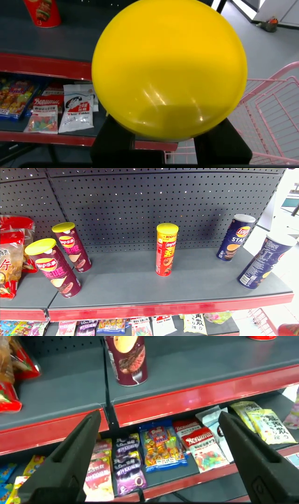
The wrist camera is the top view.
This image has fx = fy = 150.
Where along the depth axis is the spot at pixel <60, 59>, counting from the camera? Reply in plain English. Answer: Roughly 328 millimetres from the viewpoint.
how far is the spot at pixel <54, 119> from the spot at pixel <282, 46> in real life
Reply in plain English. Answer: I'd say 3484 millimetres.
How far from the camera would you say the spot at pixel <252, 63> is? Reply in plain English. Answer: I'd say 2241 millimetres.
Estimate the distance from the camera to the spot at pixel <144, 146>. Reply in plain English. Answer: The spot at pixel <144, 146> sits about 677 millimetres away.
